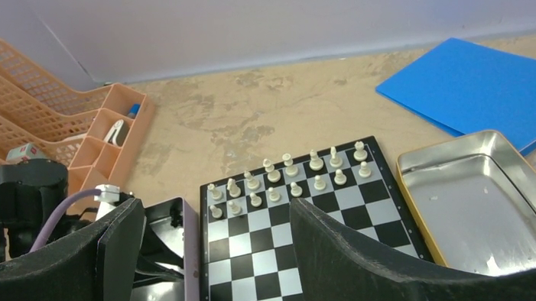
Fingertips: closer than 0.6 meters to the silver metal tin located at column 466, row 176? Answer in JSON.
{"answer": true}
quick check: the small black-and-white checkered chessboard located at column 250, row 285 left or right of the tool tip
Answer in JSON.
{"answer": "right"}
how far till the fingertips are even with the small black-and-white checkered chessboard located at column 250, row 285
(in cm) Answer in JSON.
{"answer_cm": 6.8}
